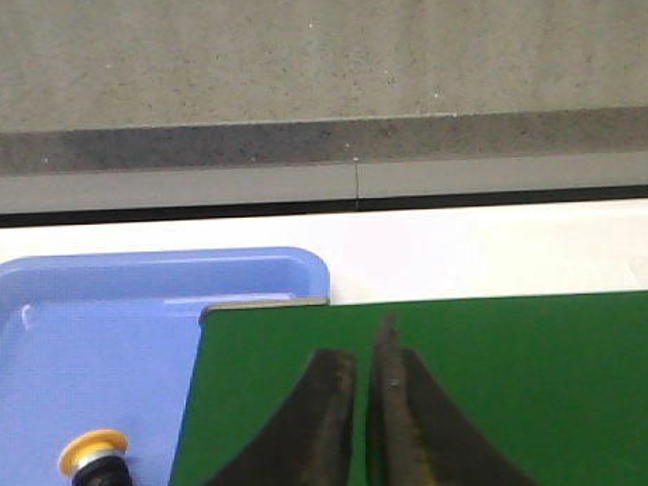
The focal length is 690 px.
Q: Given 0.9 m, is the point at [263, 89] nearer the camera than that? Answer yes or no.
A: yes
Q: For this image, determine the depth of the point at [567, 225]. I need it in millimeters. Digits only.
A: 570
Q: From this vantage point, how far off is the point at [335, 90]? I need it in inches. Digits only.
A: 23.0
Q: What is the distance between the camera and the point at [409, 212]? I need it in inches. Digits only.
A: 23.7
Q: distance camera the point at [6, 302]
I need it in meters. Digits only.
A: 0.525
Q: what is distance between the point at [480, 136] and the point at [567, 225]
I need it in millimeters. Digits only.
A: 107
